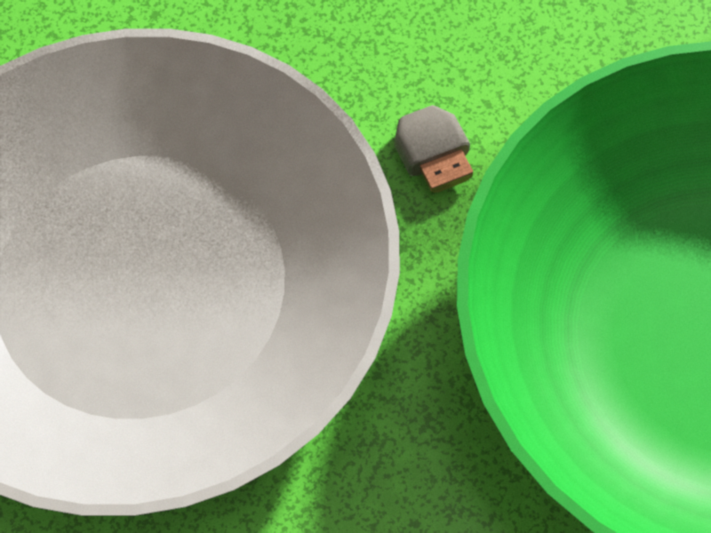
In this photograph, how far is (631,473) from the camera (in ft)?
1.287

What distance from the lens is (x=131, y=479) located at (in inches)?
15.12

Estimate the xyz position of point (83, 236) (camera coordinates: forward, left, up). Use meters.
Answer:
(0.431, 0.082, 0.009)

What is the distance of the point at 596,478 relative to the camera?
0.384m

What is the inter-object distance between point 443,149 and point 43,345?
133 millimetres

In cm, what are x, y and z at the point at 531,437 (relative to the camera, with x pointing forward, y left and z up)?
(37.8, -4.7, -4.5)

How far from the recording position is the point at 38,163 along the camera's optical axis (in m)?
0.438

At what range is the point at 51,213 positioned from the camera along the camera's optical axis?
435mm

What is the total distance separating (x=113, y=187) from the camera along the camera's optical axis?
43.9 centimetres

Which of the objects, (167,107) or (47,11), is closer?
(167,107)

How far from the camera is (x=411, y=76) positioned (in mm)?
460

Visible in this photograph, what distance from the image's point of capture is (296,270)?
0.424 meters

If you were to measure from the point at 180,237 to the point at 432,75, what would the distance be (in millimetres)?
98

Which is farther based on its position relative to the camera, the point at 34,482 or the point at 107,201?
the point at 107,201

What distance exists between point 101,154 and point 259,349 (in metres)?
0.083

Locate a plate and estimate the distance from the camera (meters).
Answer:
[178,268], 0.426 meters

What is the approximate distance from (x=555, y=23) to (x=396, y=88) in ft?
0.190

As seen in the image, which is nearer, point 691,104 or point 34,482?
point 34,482
